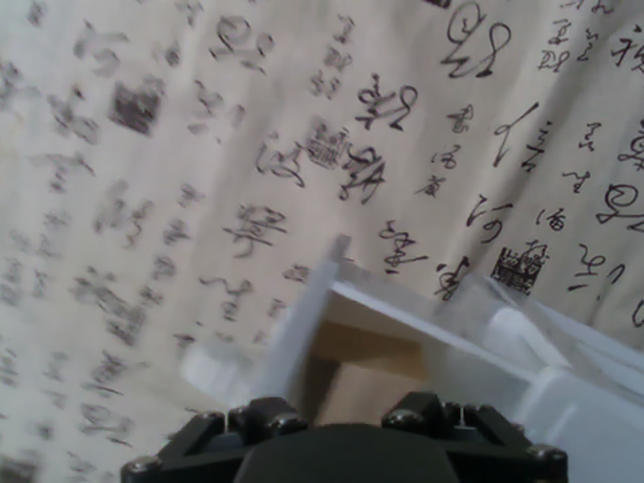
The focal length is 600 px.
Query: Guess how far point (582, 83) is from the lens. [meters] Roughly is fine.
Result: The camera is separated from point (582, 83) by 0.41 m.
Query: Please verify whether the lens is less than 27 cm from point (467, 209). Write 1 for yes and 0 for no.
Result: 0
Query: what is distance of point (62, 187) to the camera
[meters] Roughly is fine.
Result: The distance from the camera to point (62, 187) is 0.46 m.
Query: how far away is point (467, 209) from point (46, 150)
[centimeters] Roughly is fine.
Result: The segment joining point (46, 150) and point (467, 209) has a length of 31 cm.
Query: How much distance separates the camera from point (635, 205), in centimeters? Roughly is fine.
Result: The distance from the camera to point (635, 205) is 43 cm.
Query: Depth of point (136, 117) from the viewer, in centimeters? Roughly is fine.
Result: The distance from the camera to point (136, 117) is 44 cm.
